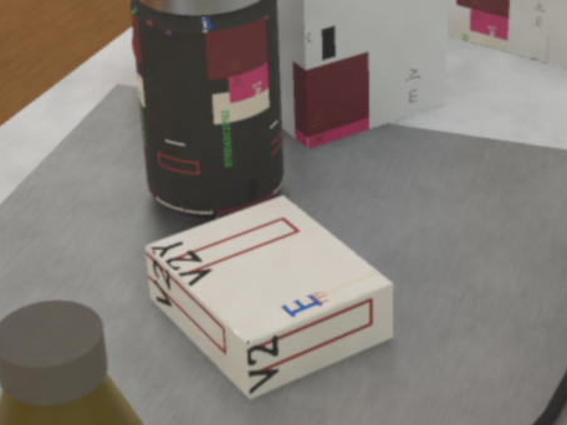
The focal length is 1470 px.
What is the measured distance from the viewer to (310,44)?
0.723 metres

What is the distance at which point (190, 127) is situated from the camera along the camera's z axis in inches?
26.35

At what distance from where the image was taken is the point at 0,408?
40.8 cm

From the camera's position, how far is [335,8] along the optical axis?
72.1 cm

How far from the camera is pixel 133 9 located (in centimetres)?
66.3

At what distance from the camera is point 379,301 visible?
1.980 feet

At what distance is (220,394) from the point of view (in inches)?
23.30

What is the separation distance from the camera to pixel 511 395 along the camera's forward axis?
0.585m

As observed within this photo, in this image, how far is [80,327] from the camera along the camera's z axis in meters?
0.402

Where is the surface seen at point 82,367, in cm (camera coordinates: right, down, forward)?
(-5.4, 4.1, 39.3)
